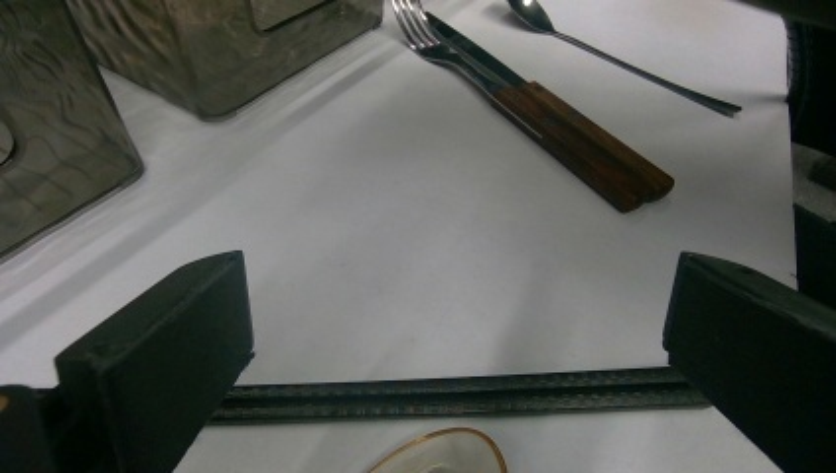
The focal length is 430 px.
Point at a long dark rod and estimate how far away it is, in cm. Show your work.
Position in the image: (454, 395)
Edge pixels: (458, 379), (459, 414)
Apparent span = √((459 − 458)² + (414 − 379)²) = 35 px
Actual span ≈ 1.1 cm
Depth = focal length × actual span ÷ apparent span = 430 × 1.1 ÷ 35 = 13.5 cm
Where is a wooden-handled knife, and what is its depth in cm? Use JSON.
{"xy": [582, 142], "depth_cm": 21.1}
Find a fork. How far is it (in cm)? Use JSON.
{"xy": [418, 30], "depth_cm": 27.8}
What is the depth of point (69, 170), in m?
0.153
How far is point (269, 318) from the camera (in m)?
0.146
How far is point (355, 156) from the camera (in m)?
0.203
